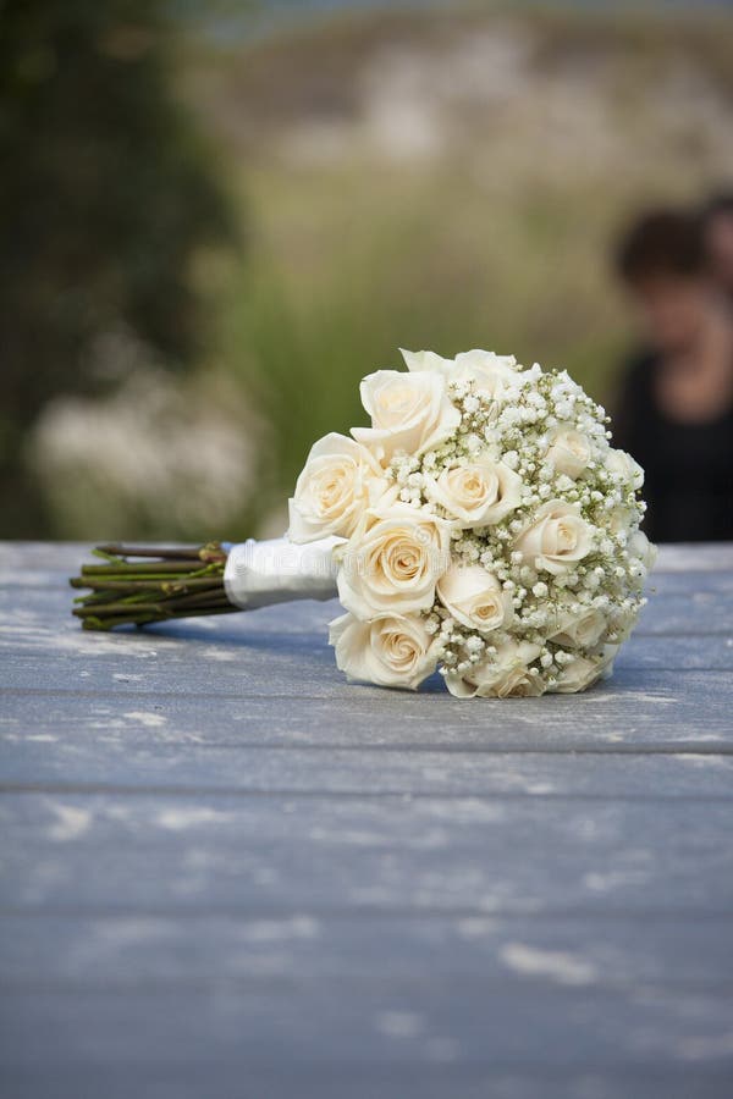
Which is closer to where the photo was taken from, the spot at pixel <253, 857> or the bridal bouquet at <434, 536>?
spot at pixel <253, 857>
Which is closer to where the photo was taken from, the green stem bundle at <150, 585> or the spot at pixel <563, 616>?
spot at pixel <563, 616>
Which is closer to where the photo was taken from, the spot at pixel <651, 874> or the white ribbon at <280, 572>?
spot at pixel <651, 874>
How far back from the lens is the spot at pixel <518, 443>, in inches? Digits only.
46.8
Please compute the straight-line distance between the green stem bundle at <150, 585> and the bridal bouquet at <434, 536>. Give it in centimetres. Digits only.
26.5
